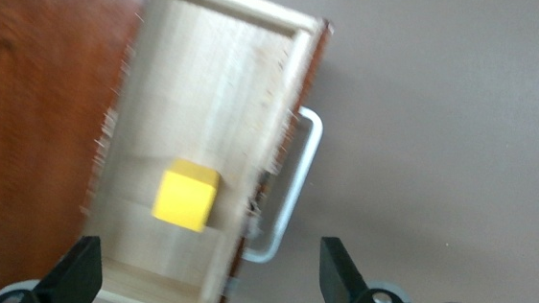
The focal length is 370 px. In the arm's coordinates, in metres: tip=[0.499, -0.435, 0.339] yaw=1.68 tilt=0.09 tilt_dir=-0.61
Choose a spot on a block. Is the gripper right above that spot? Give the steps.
Block: pixel (186, 195)
Going straight down, the gripper lands at: (238, 133)
Error right in the image ≈ -0.048 m
Error up in the image ≈ -0.048 m
Image right, in the arm's axes = (cos(yaw), sin(yaw)) = (cos(1.68), sin(1.68)) = (-0.109, 0.994)
Image up, in the arm's axes = (-sin(yaw), cos(yaw)) = (-0.994, -0.109)
Move = error right × image right + error up × image up = -0.048 × (-0.109, 0.994) + (-0.048) × (-0.994, -0.109) = (0.053, -0.042) m
Target = tip + move = (0.499, -0.435) + (0.053, -0.042) = (0.552, -0.477) m
Distance to move = √(0.053² + (-0.042)²) = 0.068 m
Lined up (within 0.02 m)? 0.068 ≥ 0.02, so no
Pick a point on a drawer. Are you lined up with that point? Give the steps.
Drawer: pixel (204, 85)
Going straight down, the gripper lands at: (238, 133)
Error right in the image ≈ -0.035 m
Error up in the image ≈ 0.051 m
Image right, in the arm's axes = (cos(yaw), sin(yaw)) = (cos(1.68), sin(1.68)) = (-0.109, 0.994)
Image up, in the arm's axes = (-sin(yaw), cos(yaw)) = (-0.994, -0.109)
Move = error right × image right + error up × image up = -0.035 × (-0.109, 0.994) + 0.051 × (-0.994, -0.109) = (-0.047, -0.040) m
Target = tip + move = (0.499, -0.435) + (-0.047, -0.040) = (0.452, -0.475) m
Distance to move = √((-0.047)² + (-0.040)²) = 0.062 m
Lined up (within 0.02 m)? 0.062 ≥ 0.02, so no
